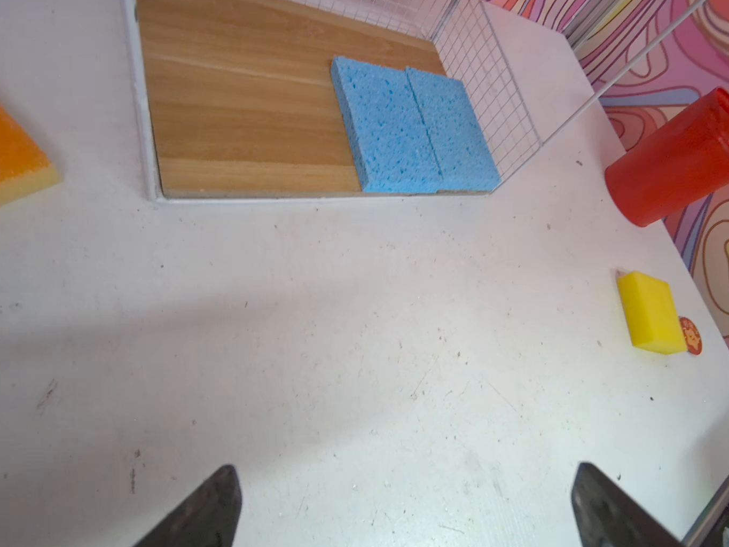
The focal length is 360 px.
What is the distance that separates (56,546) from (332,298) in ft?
0.558

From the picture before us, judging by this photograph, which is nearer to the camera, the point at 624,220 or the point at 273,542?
the point at 273,542

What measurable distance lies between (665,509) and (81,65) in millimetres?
581

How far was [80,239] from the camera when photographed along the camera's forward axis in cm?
21.6

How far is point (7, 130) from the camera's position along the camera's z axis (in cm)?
20.5

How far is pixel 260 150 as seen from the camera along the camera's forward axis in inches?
10.56

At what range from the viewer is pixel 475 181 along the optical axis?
33.2 cm

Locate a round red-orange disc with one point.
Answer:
[689, 335]

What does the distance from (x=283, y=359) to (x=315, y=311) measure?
0.037 meters

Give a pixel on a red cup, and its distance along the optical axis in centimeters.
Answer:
(684, 156), 41.8 centimeters

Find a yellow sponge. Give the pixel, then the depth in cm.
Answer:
(649, 311), 38.0 cm

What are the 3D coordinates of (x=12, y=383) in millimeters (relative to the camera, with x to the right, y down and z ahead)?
(-159, 47, 183)

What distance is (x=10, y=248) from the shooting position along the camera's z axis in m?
0.204

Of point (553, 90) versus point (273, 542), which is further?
point (553, 90)

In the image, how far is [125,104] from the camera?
25.6 centimetres

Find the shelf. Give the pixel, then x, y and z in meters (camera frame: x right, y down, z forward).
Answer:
(233, 113), at (-0.091, -0.106, 0.271)

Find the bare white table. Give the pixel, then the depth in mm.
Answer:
[334, 329], 252 mm

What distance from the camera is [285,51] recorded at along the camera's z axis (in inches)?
12.41

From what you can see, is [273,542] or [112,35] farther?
[112,35]

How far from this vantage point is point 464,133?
1.148 feet

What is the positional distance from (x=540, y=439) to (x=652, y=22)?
2.369 ft

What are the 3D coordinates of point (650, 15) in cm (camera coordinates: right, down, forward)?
(51.0, -42.9, 59.0)
